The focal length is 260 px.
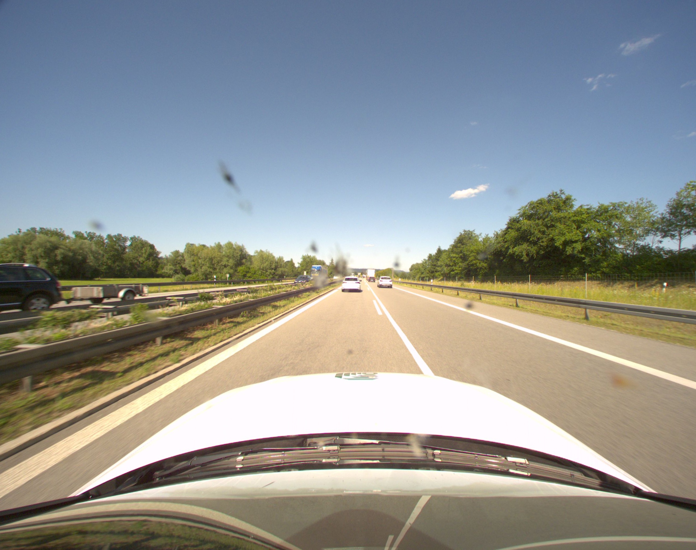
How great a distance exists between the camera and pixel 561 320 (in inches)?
353

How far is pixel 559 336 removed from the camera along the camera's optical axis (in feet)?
21.4

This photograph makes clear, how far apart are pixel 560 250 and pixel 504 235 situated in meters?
19.4

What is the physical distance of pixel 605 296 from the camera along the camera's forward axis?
14958 mm

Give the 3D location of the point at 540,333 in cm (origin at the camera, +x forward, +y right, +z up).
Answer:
(680, 490, -154)

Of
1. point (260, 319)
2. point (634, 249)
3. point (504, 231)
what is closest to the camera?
point (260, 319)

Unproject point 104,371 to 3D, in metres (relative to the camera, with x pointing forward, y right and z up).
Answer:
(3.81, -3.63, -1.41)

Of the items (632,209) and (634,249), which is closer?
(632,209)

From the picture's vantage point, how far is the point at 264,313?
31.3 ft

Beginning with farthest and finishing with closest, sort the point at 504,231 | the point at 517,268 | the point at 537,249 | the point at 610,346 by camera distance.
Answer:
the point at 504,231 → the point at 517,268 → the point at 537,249 → the point at 610,346

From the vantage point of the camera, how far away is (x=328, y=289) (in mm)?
25219

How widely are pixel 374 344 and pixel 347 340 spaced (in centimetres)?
69

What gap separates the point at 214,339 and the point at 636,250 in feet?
152

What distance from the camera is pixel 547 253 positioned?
44.0 metres

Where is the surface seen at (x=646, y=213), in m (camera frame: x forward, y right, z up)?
(31.30, 35.30, 7.06)

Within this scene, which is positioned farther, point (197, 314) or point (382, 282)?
point (382, 282)

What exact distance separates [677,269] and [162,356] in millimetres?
44754

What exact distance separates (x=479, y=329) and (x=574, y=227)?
43.2 meters

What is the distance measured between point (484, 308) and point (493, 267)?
60.3 meters

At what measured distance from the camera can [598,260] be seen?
3908 centimetres

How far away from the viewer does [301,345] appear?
18.8 feet

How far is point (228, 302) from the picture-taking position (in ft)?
26.0

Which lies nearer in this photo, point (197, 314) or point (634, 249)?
point (197, 314)
